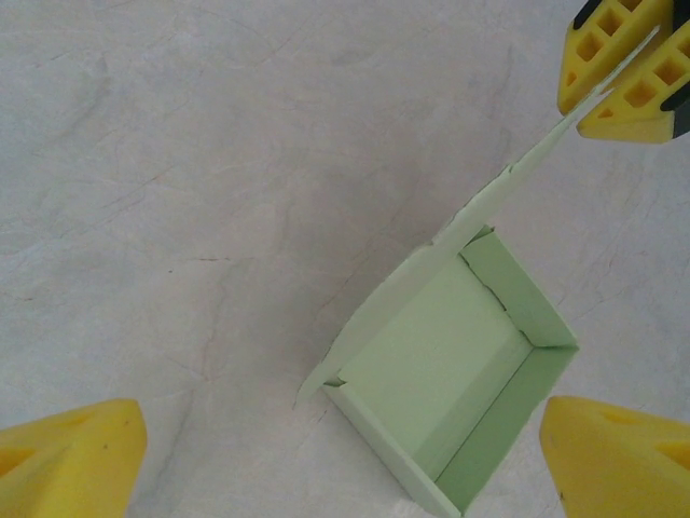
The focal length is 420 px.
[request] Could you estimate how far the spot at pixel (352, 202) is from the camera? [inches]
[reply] about 11.7 in
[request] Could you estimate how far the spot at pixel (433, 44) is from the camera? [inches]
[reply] about 14.4 in
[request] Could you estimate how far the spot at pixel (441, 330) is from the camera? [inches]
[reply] about 11.7 in
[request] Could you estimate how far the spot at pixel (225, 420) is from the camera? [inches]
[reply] about 9.2 in
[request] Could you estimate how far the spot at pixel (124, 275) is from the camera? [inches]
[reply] about 9.2 in
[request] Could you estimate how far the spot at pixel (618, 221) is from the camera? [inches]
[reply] about 15.6 in
